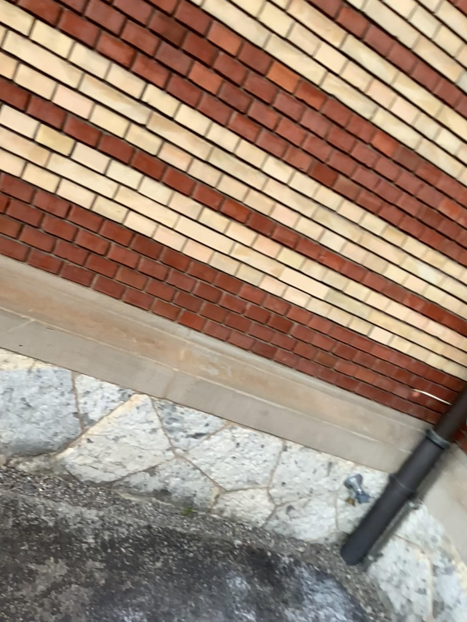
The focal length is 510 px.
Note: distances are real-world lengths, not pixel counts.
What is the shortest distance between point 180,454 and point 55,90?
1.57 metres

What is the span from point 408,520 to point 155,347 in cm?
158

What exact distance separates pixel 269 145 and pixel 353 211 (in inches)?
18.3

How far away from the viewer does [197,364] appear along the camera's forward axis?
220 cm

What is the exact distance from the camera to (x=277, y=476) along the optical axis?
2533mm

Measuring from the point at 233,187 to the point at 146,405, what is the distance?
0.98m

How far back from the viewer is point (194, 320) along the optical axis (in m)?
2.18

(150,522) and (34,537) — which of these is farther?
(150,522)

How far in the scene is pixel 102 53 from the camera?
1688 millimetres

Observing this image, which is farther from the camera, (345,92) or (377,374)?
(377,374)

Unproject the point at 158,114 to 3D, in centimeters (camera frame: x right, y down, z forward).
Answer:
(-26, -67, 180)

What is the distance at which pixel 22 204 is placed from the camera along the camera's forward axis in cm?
183

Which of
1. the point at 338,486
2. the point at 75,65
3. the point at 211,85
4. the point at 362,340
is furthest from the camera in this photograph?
the point at 338,486

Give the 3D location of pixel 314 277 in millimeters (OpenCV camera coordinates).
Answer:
(353, -120, 2236)

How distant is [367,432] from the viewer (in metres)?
2.57

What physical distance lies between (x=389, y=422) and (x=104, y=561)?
1.50 meters

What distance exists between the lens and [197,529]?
2.37 m

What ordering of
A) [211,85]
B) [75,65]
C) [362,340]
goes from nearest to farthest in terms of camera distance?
[75,65], [211,85], [362,340]

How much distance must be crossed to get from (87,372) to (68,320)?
23 centimetres

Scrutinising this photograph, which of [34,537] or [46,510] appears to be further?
[46,510]

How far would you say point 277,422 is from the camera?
239 centimetres

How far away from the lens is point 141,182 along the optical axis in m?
1.89

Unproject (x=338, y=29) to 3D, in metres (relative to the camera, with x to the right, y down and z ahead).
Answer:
(0.38, -0.99, 1.83)
